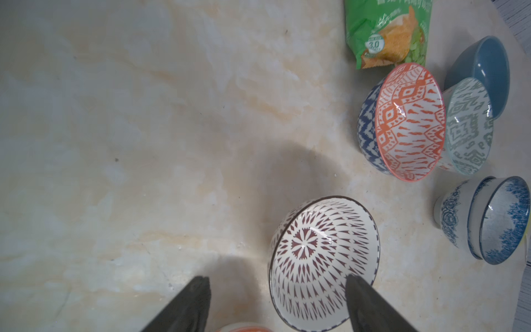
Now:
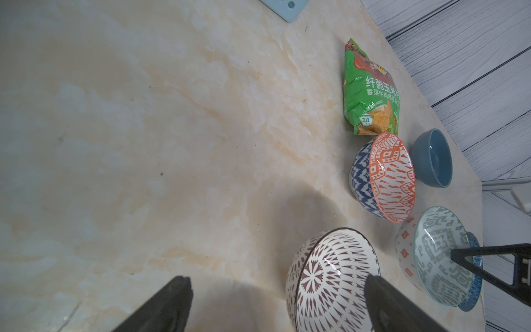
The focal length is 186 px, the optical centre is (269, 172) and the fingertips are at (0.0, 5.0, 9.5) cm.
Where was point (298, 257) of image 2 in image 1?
[276, 231]
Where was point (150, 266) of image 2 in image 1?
[128, 251]
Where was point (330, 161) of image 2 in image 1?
[326, 110]
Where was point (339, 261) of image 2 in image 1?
[335, 226]
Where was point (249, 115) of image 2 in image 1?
[210, 69]
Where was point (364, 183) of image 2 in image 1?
[370, 140]
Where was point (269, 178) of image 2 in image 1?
[246, 144]
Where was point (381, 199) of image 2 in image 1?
[398, 151]
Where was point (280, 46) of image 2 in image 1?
out of view
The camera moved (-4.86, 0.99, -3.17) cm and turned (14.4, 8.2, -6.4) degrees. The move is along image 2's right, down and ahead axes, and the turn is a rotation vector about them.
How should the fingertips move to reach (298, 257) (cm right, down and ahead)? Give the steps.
Same point in image 1: (276, 231)
Lens distortion: small
With the camera's turn undone = (276, 231) rotated by (-14.4, -8.2, 6.4) degrees = (238, 288)
Parallax in x = 238 - 298 = -60 px
Pixels from centre = 238 - 269 = -31 px
Depth = (focal length * move right - pixels from centre * move ahead) / parallax = (186 * (-4.86) - (-31) * (-3.17)) / (-60) = (-903.96 - 98.27) / (-60) = -1002.23 / (-60) = 16.7 cm
Right of the camera ~ 2.6 cm
Down from the camera ~ 7.1 cm
Offset = (right, down, depth) - fingertips = (2.6, 7.1, 16.7) - (0.0, 5.0, 9.5) = (2.6, 2.1, 7.2) cm
If I closed now, would that point be between the fingertips? no
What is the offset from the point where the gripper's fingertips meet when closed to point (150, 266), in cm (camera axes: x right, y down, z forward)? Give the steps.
Same point in image 1: (128, 251)
Lens distortion: small
With the camera's turn undone = (128, 251) rotated by (-14.4, -8.2, 6.4) degrees = (37, 308)
Parallax in x = 37 - 150 = -113 px
Pixels from centre = 37 - 269 = -232 px
Depth = (focal length * move right - pixels from centre * move ahead) / parallax = (186 * (-4.86) - (-232) * (-3.17)) / (-113) = (-903.96 - 735.44) / (-113) = -1639.4 / (-113) = 14.5 cm
Right of the camera ~ -9.4 cm
Down from the camera ~ 6.9 cm
Offset = (right, down, depth) - fingertips = (-9.4, 6.9, 14.5) - (0.0, 5.0, 9.5) = (-9.4, 1.9, 5.0) cm
If I closed now, would that point be between the fingertips? no
